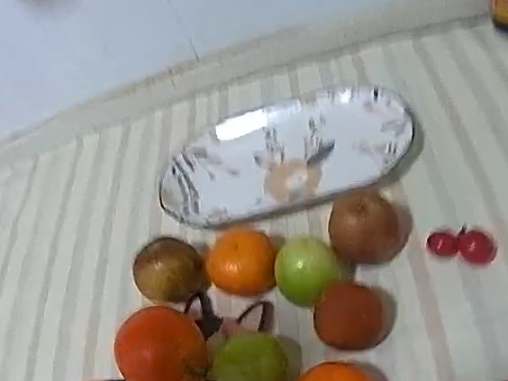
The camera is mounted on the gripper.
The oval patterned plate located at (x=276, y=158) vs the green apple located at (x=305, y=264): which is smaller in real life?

the green apple

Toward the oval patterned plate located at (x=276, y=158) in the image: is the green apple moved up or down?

up

